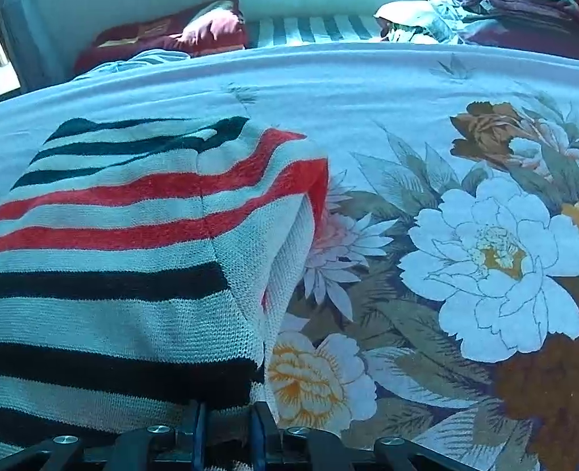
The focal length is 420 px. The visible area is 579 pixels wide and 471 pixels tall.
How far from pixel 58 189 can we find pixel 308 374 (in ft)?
0.656

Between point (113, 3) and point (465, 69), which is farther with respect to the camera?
point (113, 3)

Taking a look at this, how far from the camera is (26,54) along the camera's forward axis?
1.581 meters

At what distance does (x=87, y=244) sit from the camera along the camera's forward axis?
0.685 ft

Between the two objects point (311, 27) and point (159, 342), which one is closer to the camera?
point (159, 342)

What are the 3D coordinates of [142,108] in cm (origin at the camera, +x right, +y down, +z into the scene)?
(-15.2, -14.1, 42.3)

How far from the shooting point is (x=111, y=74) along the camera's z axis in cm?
54.1

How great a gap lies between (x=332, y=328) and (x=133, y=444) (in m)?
0.144

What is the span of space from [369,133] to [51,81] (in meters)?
1.890

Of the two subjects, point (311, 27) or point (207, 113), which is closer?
point (207, 113)

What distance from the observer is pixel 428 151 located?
0.320 m

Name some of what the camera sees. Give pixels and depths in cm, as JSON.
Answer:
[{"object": "sweater", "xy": [128, 269], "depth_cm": 19.2}]

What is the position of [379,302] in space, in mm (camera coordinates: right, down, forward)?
(48, 34, 218)

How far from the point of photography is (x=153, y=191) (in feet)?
0.773

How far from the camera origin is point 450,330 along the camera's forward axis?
0.662 feet

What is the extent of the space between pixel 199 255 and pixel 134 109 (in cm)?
30.4

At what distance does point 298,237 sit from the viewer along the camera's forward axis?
0.230 metres

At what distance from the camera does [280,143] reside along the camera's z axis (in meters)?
0.262
